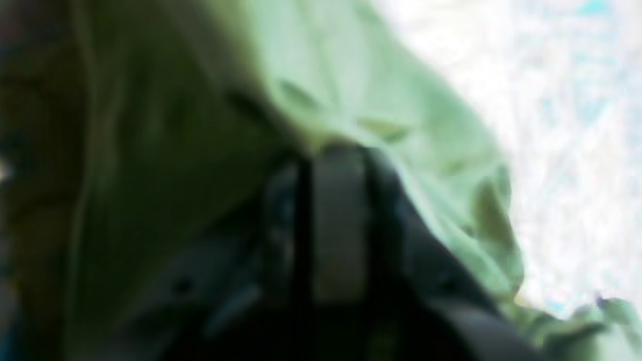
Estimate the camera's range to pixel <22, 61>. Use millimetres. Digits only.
141
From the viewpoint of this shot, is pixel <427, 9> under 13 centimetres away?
no
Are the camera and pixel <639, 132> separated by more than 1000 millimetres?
no
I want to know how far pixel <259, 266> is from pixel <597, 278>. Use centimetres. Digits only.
42.6
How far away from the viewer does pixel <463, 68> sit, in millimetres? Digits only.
294
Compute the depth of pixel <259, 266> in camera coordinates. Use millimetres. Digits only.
94
